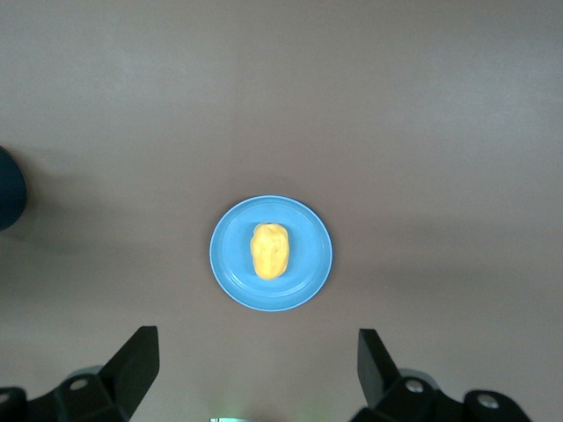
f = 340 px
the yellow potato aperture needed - 0.058 m
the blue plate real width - 0.199 m
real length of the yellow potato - 0.086 m
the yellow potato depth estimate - 0.515 m
